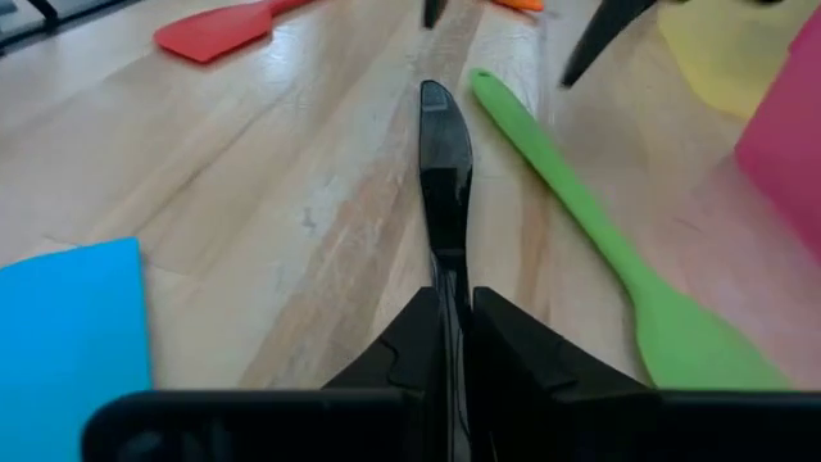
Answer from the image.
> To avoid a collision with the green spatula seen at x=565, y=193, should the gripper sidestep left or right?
left
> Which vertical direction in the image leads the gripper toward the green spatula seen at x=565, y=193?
up
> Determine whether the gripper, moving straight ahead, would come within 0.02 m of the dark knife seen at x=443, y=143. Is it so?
no
